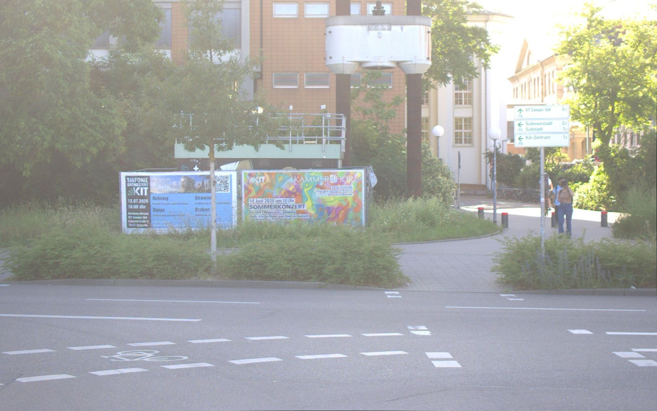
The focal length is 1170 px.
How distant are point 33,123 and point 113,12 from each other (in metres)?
7.35

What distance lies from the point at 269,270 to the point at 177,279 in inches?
70.3

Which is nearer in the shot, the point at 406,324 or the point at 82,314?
the point at 406,324

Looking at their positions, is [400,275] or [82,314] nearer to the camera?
[82,314]

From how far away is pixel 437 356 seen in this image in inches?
479

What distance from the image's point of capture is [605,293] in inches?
812

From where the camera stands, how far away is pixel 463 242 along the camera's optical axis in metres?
31.4

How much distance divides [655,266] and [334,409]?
13.3 meters

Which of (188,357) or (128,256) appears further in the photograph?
(128,256)

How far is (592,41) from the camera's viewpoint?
59.9 meters

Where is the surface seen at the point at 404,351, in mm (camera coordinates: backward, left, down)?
(-12474, -830, 1590)

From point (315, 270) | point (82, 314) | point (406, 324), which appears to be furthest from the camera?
point (315, 270)

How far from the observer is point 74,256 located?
23.4 metres

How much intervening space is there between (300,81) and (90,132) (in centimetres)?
2704

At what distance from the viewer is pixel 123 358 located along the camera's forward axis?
11.8m

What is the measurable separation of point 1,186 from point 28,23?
498 inches

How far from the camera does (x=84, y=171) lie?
40347 millimetres

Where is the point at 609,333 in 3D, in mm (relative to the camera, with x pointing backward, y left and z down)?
(-14432, -3487, 1610)

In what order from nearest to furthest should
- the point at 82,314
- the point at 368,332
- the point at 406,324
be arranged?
the point at 368,332, the point at 406,324, the point at 82,314

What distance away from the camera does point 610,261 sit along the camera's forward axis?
21.4 meters

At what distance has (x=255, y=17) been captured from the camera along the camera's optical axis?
60.6 metres

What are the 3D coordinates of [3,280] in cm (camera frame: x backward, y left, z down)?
(-2361, 650, 158)

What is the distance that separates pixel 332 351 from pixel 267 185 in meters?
20.0
